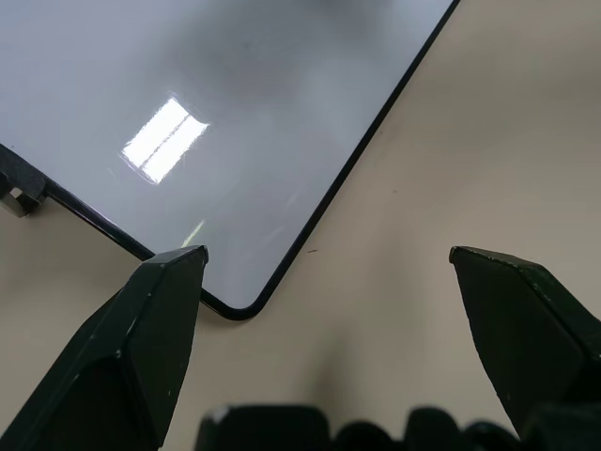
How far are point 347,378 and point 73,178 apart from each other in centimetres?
12.9

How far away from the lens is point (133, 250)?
0.462ft

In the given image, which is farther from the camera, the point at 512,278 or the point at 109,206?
the point at 109,206

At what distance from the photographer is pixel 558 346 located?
6.3 centimetres

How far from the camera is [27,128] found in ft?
0.435

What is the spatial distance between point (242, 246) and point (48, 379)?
10.4 cm

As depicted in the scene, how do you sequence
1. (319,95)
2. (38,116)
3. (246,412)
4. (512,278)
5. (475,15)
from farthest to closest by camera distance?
(475,15)
(319,95)
(38,116)
(512,278)
(246,412)

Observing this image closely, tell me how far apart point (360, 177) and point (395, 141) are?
0.031 metres

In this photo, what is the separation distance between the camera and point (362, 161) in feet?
0.626

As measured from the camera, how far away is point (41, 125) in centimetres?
13.5

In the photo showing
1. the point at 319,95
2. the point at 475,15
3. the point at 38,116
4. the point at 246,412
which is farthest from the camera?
the point at 475,15

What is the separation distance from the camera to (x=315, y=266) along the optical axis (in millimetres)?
168

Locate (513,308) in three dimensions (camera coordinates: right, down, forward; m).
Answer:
(0.044, 0.017, 0.076)

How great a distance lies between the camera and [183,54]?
16.1 centimetres

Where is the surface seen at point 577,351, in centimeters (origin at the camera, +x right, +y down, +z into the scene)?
(4.5, 2.1, 6.0)

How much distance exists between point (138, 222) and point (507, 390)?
13.0cm

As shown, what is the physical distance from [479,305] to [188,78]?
14.3cm

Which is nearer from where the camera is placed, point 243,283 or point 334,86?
point 243,283

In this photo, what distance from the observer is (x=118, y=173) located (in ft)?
0.469

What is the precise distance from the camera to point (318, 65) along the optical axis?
0.189m

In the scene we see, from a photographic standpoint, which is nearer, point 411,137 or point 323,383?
point 323,383

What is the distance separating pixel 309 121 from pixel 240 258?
0.075 m

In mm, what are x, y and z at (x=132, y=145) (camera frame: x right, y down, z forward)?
(-67, -32, 146)
